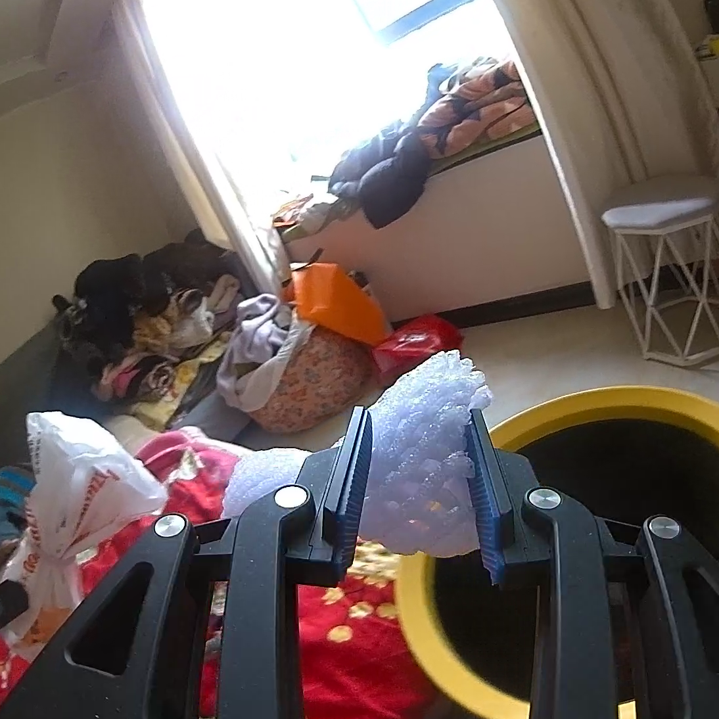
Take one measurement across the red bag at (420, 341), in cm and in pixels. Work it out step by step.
Physical size: about 33.7 cm
Endpoints: (376, 363), (453, 326)
Size in the image = sqrt((453 - 376)^2 + (363 - 326)^2) = 85 px
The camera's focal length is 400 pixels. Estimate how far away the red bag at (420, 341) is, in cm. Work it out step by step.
Depth = focal length * physical size / size in the image = 400 * 33.7 / 85 = 158.6 cm
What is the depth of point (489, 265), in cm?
146.9
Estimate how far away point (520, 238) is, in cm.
135.5
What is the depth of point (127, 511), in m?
0.14
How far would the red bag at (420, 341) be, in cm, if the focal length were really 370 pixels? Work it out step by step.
Depth = focal length * physical size / size in the image = 370 * 33.7 / 85 = 146.7 cm
